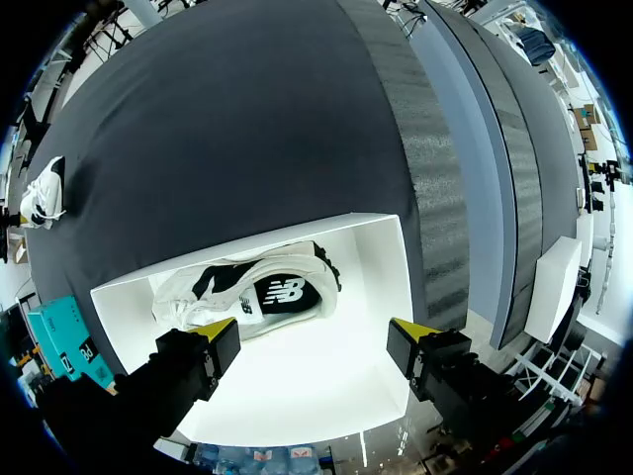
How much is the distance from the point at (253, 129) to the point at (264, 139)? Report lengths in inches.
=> 1.0 inches
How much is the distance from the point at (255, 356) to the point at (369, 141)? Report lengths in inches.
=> 16.0 inches
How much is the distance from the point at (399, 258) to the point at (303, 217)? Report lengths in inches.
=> 6.3 inches
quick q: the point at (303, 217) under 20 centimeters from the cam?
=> no
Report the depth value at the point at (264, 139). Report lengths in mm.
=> 276 millimeters
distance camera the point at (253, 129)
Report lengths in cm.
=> 27.2 centimeters
